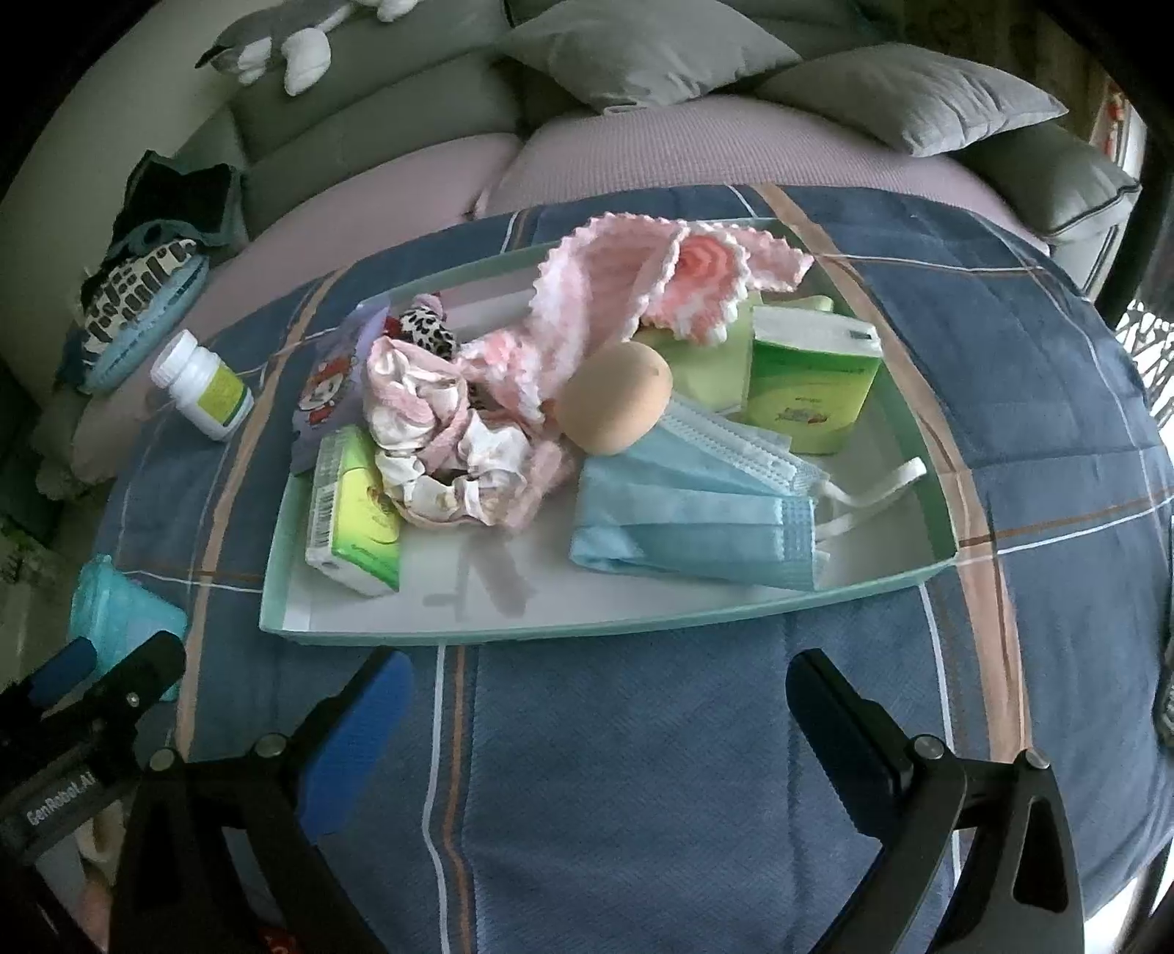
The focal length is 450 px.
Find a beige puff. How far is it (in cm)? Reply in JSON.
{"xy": [616, 400], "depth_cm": 16.3}
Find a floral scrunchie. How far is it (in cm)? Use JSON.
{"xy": [434, 448], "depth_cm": 17.6}
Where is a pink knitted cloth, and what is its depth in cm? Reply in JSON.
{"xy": [630, 271], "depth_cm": 20.5}
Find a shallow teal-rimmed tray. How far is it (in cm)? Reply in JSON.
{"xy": [513, 630], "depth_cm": 15.4}
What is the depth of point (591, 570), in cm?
17.7
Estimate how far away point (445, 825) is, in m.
0.139
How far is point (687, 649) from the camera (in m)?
0.158
